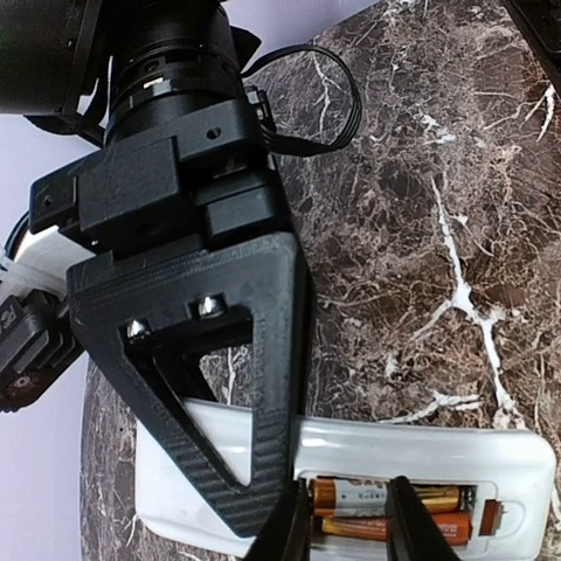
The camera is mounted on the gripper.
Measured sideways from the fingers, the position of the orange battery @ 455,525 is 0.030 m to the right.
